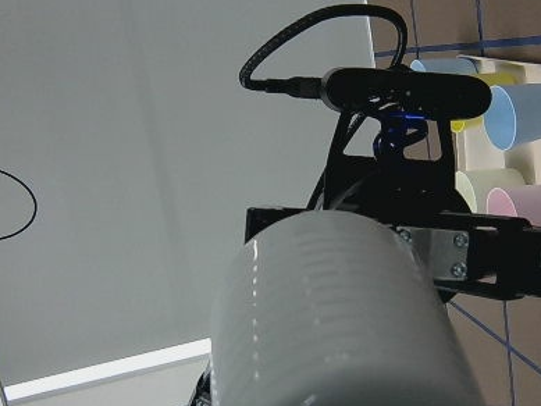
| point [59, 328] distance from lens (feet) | 7 |
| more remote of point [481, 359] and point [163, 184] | point [163, 184] |
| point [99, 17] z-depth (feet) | 6 |
